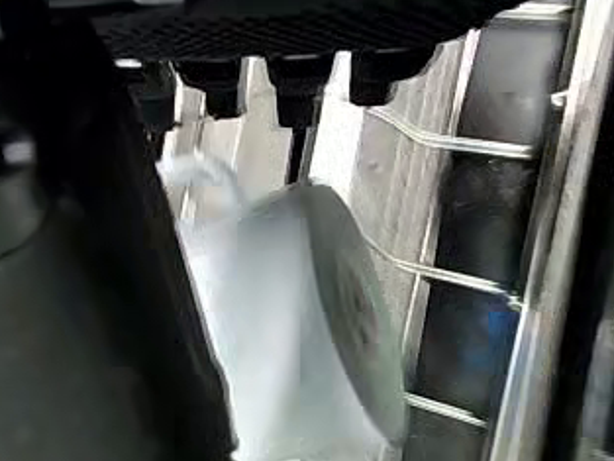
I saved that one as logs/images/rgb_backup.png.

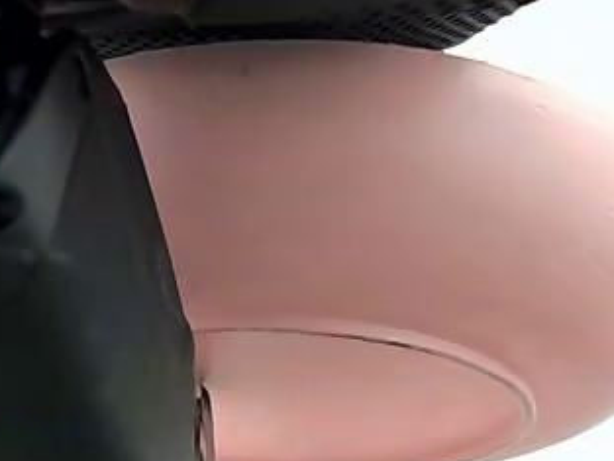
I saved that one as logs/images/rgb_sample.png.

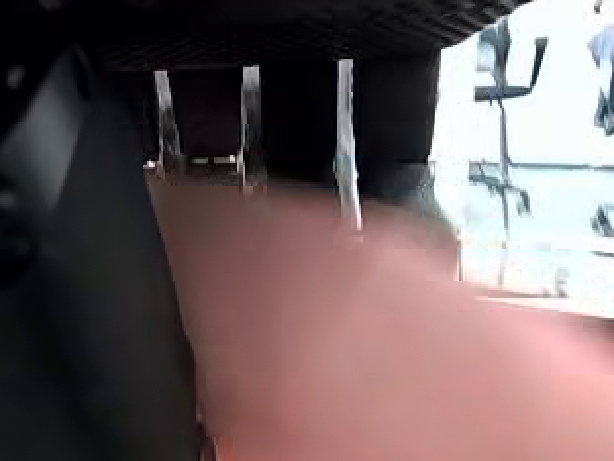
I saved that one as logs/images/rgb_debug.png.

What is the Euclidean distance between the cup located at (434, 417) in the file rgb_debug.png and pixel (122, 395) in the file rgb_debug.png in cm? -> Around 5.2cm, point to point.
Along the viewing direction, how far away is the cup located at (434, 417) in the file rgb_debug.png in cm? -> Roughly 9.4cm.
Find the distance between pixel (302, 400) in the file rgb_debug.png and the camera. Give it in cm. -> Looks like 9.1cm.
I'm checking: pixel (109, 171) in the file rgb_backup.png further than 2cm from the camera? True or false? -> True
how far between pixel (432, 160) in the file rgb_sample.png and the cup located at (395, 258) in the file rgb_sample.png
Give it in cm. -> Just about 1.6cm.
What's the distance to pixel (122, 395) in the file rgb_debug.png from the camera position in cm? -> I'd estimate 6.2cm.
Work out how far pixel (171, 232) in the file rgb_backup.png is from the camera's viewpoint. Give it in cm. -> Roughly 6.2cm from the viewpoint.
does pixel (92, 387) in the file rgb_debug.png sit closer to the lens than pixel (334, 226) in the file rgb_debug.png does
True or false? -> True
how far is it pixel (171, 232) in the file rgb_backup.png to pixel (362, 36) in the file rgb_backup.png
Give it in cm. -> It comes to 3.8cm.
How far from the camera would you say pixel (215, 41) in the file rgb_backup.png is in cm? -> I'd say 8.1cm.
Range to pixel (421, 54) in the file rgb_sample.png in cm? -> It's roughly 9.0cm from the lens.
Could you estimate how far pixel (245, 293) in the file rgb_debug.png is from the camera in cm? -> Estimated at 8.9cm.
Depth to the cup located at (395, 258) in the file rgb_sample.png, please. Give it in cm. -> It's about 9.5cm away.
